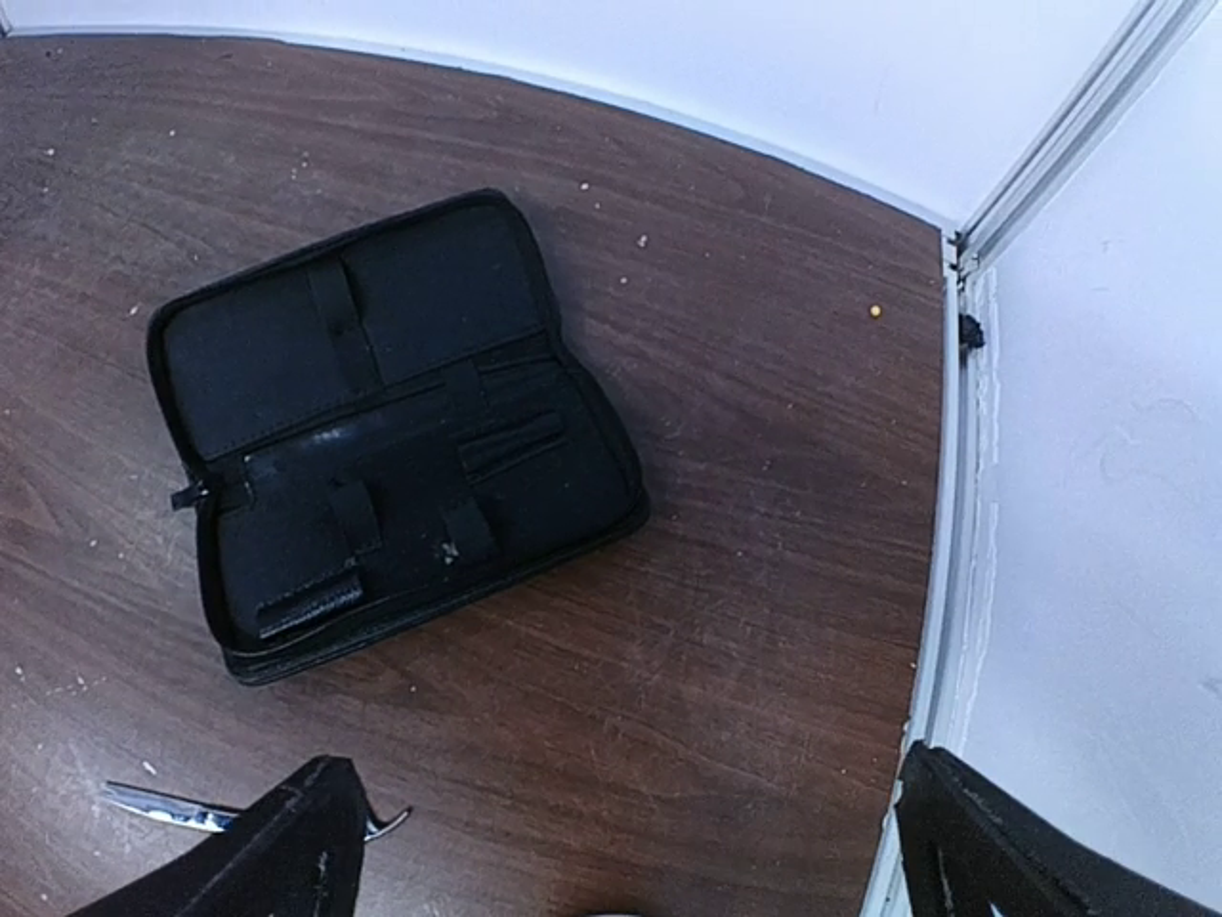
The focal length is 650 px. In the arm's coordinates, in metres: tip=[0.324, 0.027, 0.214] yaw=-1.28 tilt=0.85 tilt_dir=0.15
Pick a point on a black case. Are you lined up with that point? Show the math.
Black case: pixel (396, 440)
Going straight down, the gripper lands at: (558, 756)
Offset right in the picture ≈ -0.086 m
Offset up in the picture ≈ 0.149 m
Picture right, in the arm's axes = (cos(yaw), sin(yaw)) = (cos(-1.28), sin(-1.28)) = (0.287, -0.958)
Picture up, in the arm's axes = (-sin(yaw), cos(yaw)) = (0.958, 0.287)
Move = offset right * picture right + offset up * picture up = -0.086 * (0.287, -0.958) + 0.149 * (0.958, 0.287) = (0.118, 0.125) m
Target = tip + move = (0.324, 0.027) + (0.118, 0.125) = (0.442, 0.152) m
Distance to move = sqrt(0.118^2 + 0.125^2) = 0.172 m
Lined up (within 0.02 m)? 0.172 >= 0.02, so no
